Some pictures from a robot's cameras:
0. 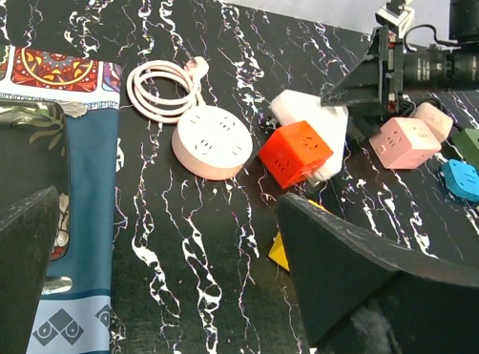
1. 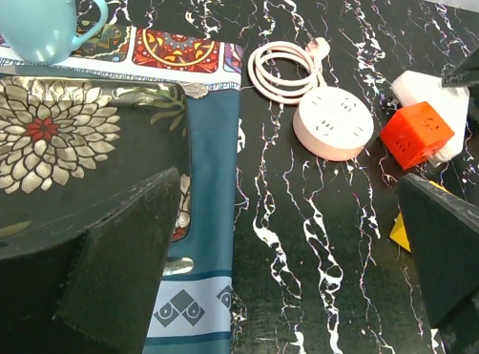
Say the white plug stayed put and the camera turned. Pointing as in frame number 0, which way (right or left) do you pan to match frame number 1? Left.
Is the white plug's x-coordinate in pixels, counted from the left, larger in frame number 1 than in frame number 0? Yes.
